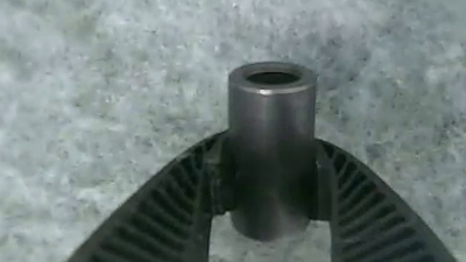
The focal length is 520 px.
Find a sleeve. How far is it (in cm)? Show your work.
Position in the image: (270, 131)
Edges: (272, 62), (272, 240)
Size in the image = 240 - 62 = 178 px
Real size ≈ 4.0 cm
Distance from the camera = focal length · real size / size in the image = 520 · 4.0 / 178 = 11.7 cm
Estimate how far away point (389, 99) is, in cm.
14.2
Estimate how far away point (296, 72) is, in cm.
11.9
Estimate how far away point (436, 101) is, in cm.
14.4
